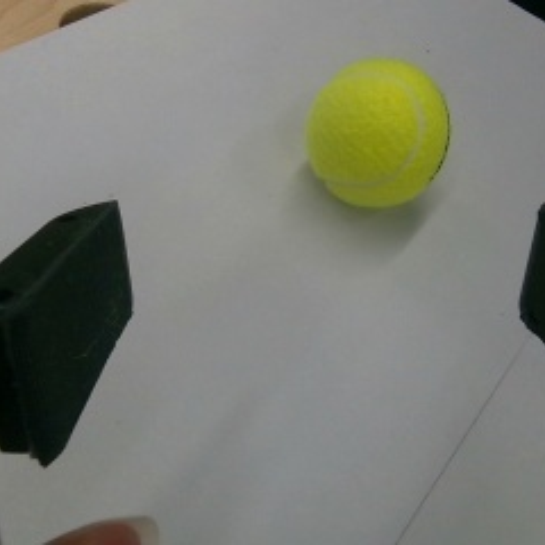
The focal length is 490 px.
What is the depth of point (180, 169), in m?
0.243
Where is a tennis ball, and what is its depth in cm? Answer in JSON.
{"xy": [378, 128], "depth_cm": 20.1}
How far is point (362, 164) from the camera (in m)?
0.207
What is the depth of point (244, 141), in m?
0.259
